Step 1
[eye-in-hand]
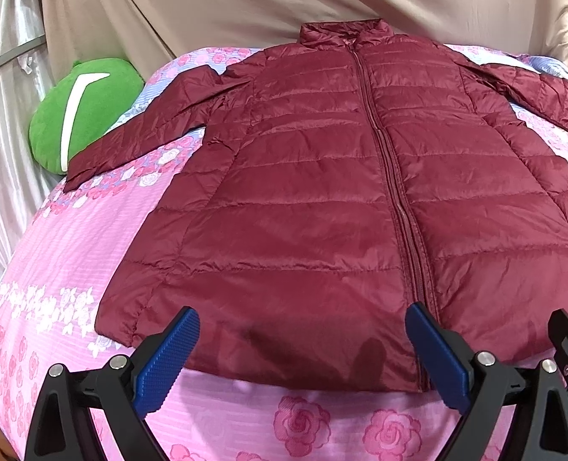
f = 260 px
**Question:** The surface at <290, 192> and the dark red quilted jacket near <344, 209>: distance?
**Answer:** 0.051 metres.

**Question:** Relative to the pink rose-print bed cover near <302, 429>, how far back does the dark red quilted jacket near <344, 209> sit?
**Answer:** 0.076 metres.

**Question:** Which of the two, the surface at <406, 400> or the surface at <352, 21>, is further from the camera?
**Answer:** The surface at <352, 21>.

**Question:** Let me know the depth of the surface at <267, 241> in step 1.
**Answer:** 0.186 metres.

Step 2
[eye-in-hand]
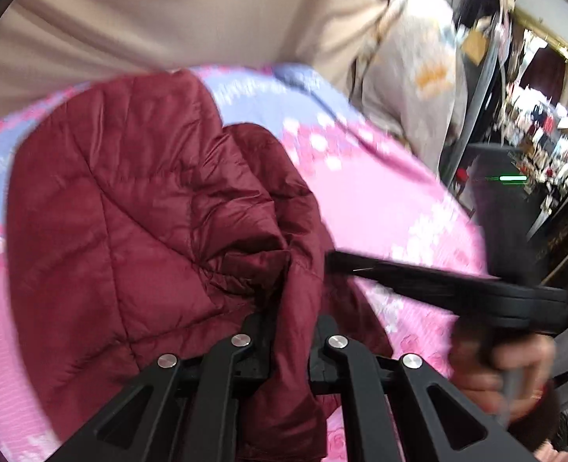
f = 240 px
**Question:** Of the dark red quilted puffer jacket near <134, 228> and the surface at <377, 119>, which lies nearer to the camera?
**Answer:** The dark red quilted puffer jacket near <134, 228>.

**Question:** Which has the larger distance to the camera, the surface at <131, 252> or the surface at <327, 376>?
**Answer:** The surface at <131, 252>.

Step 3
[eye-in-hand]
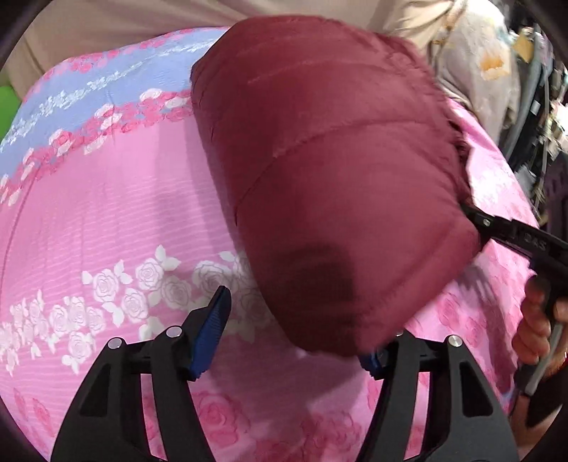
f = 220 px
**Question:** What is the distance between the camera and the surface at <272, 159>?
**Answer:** 0.095 metres.

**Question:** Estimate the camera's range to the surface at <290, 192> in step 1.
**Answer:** 0.219 metres.

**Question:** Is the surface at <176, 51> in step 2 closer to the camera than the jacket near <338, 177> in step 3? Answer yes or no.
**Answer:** No.

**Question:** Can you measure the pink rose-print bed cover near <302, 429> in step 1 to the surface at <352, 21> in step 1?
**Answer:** 0.646 metres.

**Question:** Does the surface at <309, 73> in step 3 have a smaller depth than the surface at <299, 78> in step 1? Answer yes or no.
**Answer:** Yes.

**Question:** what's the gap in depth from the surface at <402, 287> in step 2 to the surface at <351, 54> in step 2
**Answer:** 0.343 metres.

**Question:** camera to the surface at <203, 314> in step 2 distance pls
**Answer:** 0.160 metres.

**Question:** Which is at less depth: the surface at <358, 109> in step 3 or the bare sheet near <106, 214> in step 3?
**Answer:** The surface at <358, 109> in step 3.

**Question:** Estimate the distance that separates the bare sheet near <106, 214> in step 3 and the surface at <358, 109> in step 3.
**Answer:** 0.188 metres.

